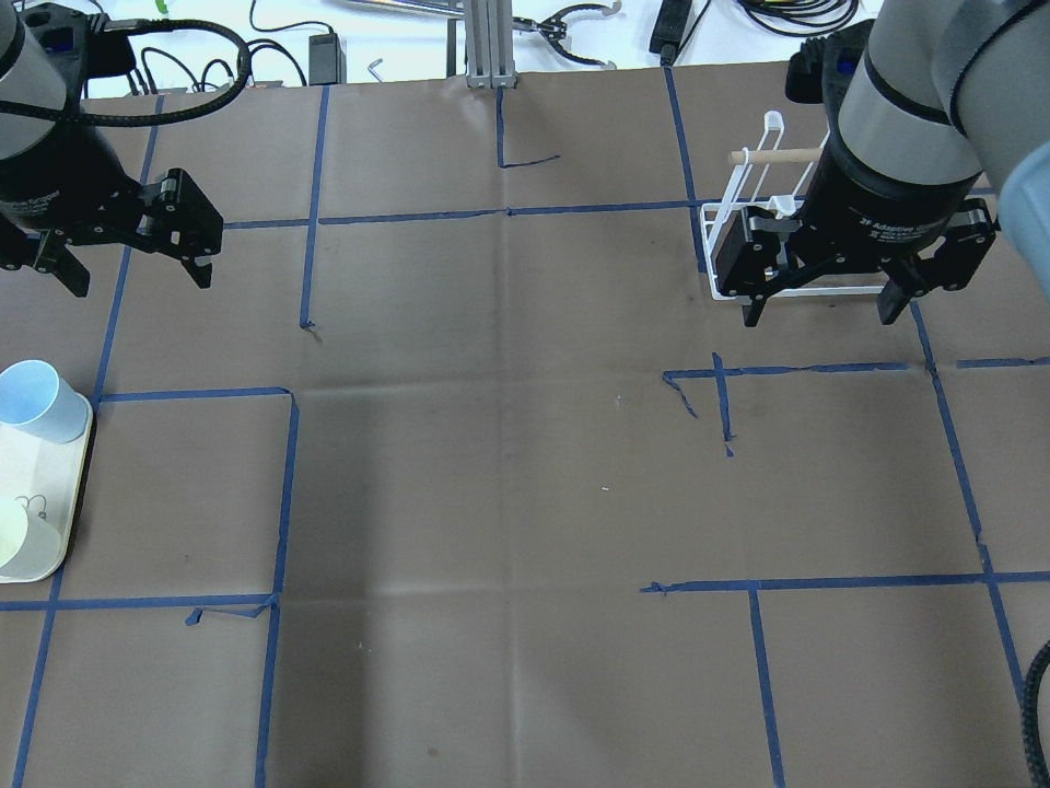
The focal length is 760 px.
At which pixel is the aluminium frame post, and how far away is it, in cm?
(489, 59), 102.7 cm
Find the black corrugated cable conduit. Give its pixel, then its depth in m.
(1036, 755), 0.699 m
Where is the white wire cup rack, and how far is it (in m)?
(768, 180), 0.975 m
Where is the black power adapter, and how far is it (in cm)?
(326, 58), 121.2 cm
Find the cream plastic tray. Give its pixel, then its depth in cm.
(4, 462), 87.3 cm
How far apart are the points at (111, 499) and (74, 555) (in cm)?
6.8
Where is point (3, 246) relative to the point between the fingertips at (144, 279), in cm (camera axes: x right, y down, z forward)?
-6.2, -1.1, -6.7
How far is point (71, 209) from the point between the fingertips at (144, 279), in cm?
13.0
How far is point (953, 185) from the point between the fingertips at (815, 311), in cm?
16.2
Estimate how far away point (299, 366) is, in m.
0.910
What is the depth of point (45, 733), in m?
0.750
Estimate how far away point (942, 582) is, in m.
0.769
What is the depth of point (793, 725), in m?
0.721
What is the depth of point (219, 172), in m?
1.039
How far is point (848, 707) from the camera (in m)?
0.723
